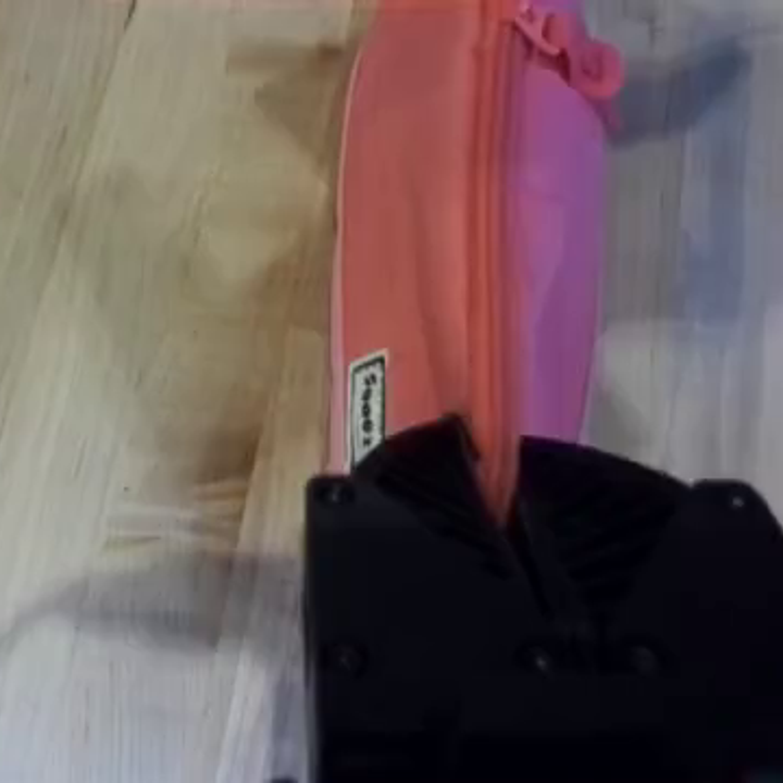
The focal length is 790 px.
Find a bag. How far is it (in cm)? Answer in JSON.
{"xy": [483, 77], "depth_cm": 20.9}
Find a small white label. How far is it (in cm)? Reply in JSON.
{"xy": [368, 368], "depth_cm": 22.1}
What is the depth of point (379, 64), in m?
0.236
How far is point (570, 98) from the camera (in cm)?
21.9
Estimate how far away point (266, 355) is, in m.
0.290
